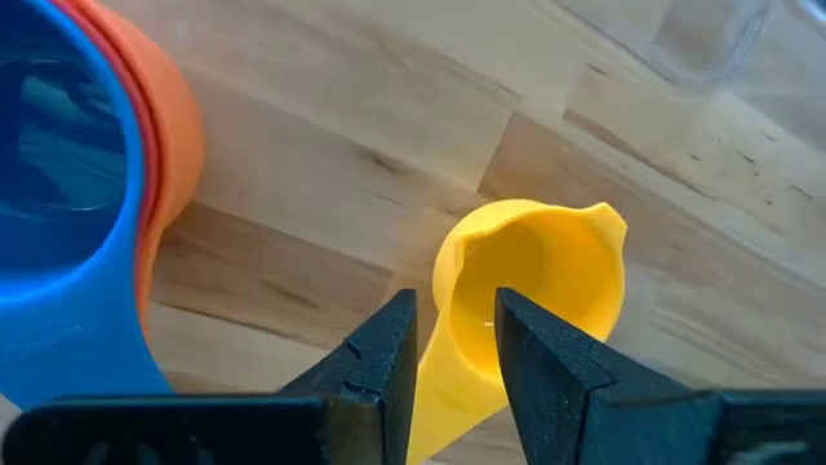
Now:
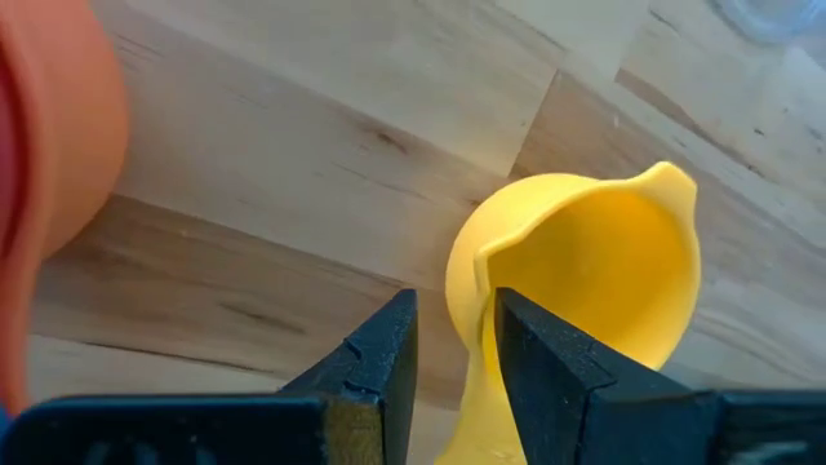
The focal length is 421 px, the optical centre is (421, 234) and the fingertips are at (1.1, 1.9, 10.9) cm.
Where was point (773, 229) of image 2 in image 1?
[715, 238]
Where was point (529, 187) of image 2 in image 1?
[497, 208]
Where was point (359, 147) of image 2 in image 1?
[360, 170]
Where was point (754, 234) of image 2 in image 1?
[698, 242]
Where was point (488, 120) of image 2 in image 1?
[459, 149]
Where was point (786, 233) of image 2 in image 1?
[728, 241]
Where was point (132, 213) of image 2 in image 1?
[203, 214]
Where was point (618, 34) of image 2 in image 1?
[563, 83]
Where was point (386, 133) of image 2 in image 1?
[379, 158]
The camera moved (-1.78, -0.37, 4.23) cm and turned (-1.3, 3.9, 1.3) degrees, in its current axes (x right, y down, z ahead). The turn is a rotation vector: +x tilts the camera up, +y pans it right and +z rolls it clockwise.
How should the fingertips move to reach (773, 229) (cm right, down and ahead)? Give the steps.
Match in image 1: (715, 238)
Lens distortion: small
Corrected for the turn = (715, 238) rotated by (1.3, -3.9, -1.3) degrees = (674, 222)
Shift in x = 674 - 773 = -99 px
Pixels from centre = 674 - 421 = 253 px
Depth = (focal length * move right - pixels from centre * move ahead) / shift = (421 * (-1.78) - 253 * 4.23) / (-99) = (-749.38 - 1070.19) / (-99) = -1819.57 / (-99) = 18.4 cm
Right of the camera: about 15.6 cm
Down from the camera: about -0.2 cm
From the fingertips = (right, down, depth) - fingertips = (15.6, -0.2, 18.4) - (1.1, 1.9, 10.9) = (14.5, -2.1, 7.5) cm
Between the fingers? no
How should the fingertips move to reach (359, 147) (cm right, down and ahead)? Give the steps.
Match in image 1: (360, 170)
Lens distortion: small
Corrected for the turn = (360, 170) rotated by (1.3, -3.9, -1.3) degrees = (329, 161)
Shift in x = 329 - 359 = -30 px
Pixels from centre = 329 - 421 = -92 px
Depth = (focal length * move right - pixels from centre * move ahead) / shift = (421 * (-1.78) - (-92) * 4.23) / (-30) = (-749.38 - (-389.16)) / (-30) = -360.22 / (-30) = 12.0 cm
Right of the camera = (x - centre x) * depth / focal length = (359 - 421) * 12.0 / 421 = -1.8 cm
Down from the camera = (y - centre y) * depth / focal length = (147 - 234) * 12.0 / 421 = -2.5 cm
From the fingertips = (right, down, depth) - fingertips = (-1.8, -2.5, 12.0) - (1.1, 1.9, 10.9) = (-2.9, -4.4, 1.1) cm
Between the fingers? no
